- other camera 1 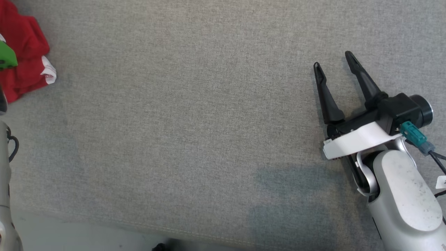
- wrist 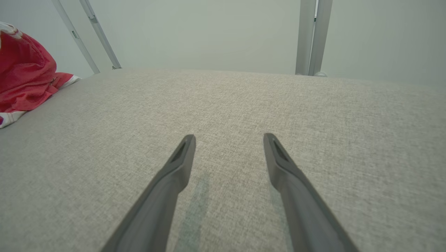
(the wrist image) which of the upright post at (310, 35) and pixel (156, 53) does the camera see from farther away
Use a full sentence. In terms of distance to the camera, between the upright post at (310, 35) and pixel (156, 53) the larger belongs to pixel (156, 53).
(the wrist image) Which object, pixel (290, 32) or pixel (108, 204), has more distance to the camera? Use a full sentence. From the camera's viewpoint, the farther of pixel (290, 32) and pixel (108, 204) is pixel (290, 32).
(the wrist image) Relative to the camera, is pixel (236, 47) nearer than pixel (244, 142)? no
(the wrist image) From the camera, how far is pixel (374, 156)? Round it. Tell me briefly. In camera coordinates, pixel (374, 156) has a depth of 11 cm.
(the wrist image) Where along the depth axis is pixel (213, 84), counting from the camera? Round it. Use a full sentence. Seen from the camera, pixel (213, 84) lies at a depth of 26 cm.
